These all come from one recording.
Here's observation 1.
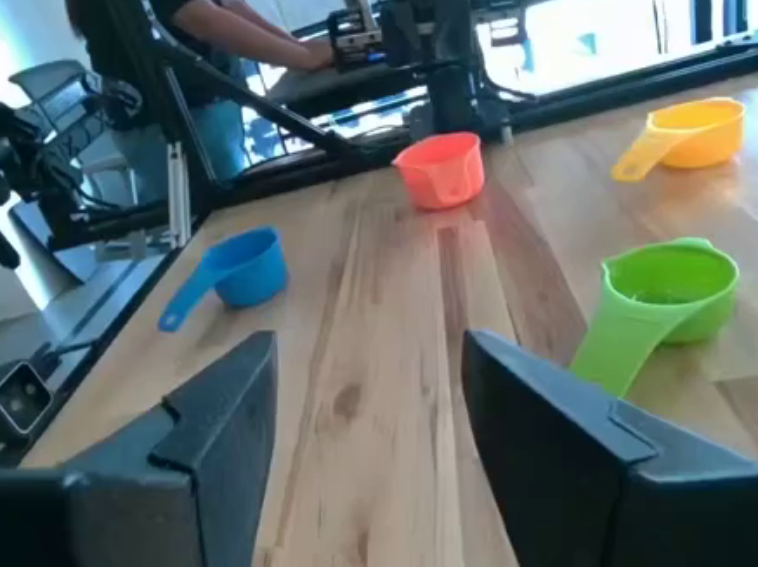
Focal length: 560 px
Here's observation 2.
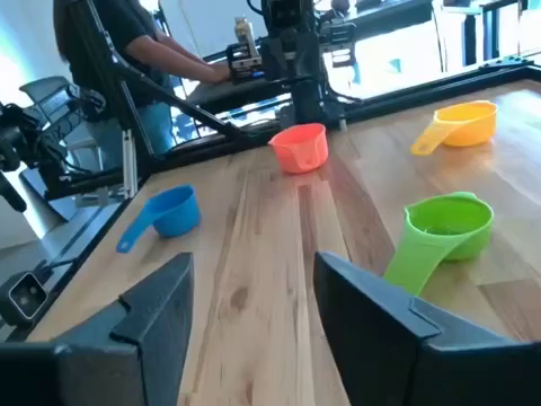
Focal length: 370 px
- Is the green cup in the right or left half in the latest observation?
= right
